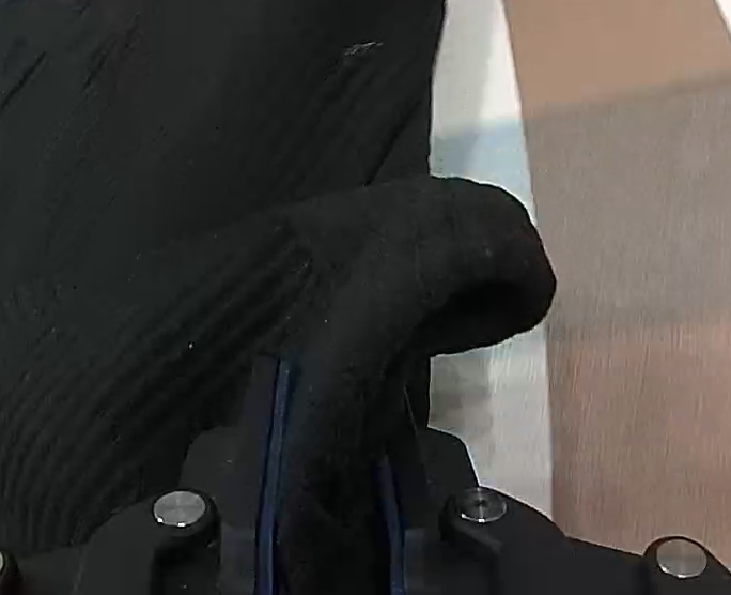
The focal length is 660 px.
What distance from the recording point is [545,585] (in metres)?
0.071

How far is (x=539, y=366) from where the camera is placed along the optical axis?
160 mm

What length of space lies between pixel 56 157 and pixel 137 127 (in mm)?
52

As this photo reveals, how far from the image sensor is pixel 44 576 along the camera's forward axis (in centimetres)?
7.3

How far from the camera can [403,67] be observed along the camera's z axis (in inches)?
8.29

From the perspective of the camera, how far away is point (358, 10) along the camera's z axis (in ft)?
0.712

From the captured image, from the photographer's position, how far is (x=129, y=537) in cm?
7.7

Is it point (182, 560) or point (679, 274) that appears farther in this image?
point (679, 274)

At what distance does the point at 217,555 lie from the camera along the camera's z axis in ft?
0.258

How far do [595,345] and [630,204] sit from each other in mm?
40

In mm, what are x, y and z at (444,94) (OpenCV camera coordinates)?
(26, -66, 208)

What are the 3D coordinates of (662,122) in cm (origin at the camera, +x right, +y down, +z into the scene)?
(8.6, -4.8, 17.0)

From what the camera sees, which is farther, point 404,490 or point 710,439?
point 710,439

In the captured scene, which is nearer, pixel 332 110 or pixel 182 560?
pixel 182 560

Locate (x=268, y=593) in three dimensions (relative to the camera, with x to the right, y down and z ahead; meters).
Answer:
(-0.011, 0.036, 0.074)

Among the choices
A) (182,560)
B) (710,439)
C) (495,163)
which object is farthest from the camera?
(495,163)

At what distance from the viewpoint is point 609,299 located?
0.521 feet

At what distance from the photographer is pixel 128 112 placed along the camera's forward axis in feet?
0.839

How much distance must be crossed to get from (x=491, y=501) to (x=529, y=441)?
7.2 cm

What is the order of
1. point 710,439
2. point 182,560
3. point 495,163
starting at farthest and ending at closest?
1. point 495,163
2. point 710,439
3. point 182,560

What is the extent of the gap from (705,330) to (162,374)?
0.134 meters

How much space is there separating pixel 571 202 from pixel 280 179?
0.089m
